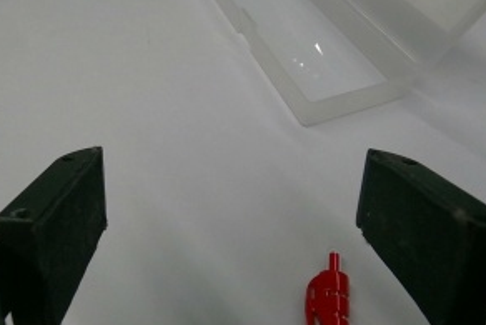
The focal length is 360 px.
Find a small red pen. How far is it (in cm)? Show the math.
Pixel: (327, 300)
Opposite edges: (305, 296), (348, 296)
Span in pixels = 348 − 305 = 43 px
True span ≈ 1.6 cm
Depth = focal length × true span ÷ span in pixels = 360 × 1.6 ÷ 43 = 13.4 cm
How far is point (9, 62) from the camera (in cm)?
25.1
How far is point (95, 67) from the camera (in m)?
0.244
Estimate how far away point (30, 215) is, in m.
0.066
